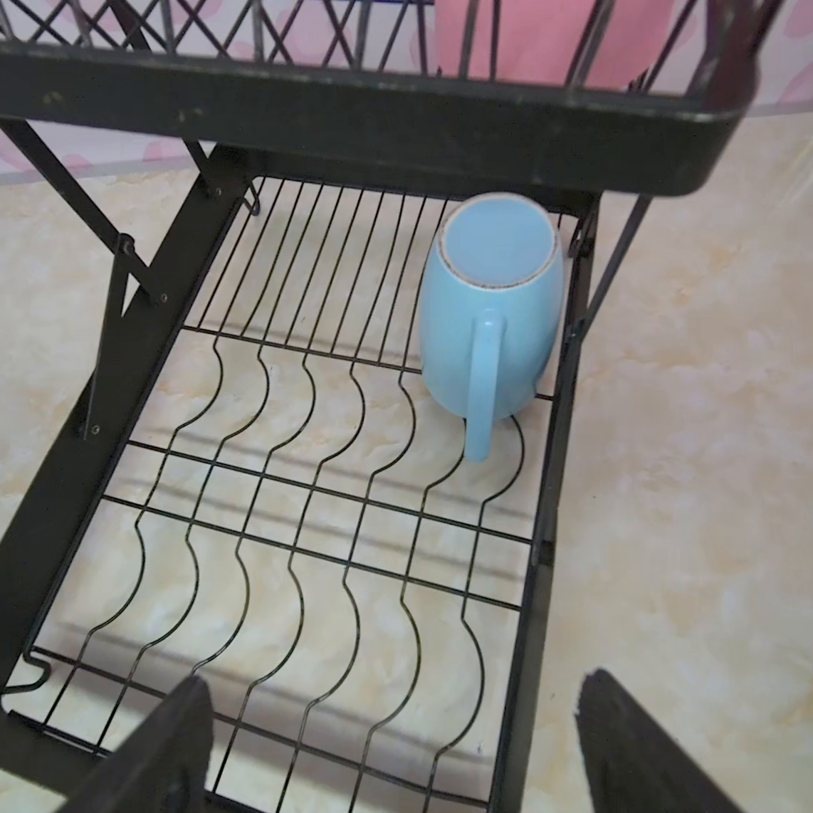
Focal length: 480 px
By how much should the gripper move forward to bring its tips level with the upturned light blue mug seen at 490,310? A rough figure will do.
About 16 centimeters.

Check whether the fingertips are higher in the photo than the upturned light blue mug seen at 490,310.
No.

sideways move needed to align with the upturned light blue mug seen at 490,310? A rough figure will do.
5 centimeters right.

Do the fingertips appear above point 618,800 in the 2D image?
Yes.

